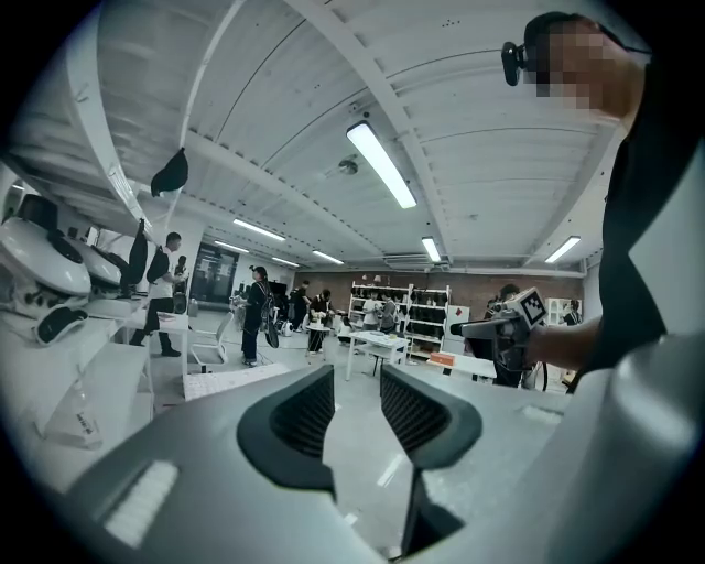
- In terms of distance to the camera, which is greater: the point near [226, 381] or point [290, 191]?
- point [290, 191]
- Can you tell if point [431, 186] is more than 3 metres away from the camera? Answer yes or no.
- no
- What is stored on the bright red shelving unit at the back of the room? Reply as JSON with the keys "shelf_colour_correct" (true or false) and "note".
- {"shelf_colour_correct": false, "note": "The shelving unit at the back is white, not red, and it holds many dark items."}
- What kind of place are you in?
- A large indoor workshop or lab-like room
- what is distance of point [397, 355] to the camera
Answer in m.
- 2.26 metres
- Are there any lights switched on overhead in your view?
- Yes, several ceiling lights are on.
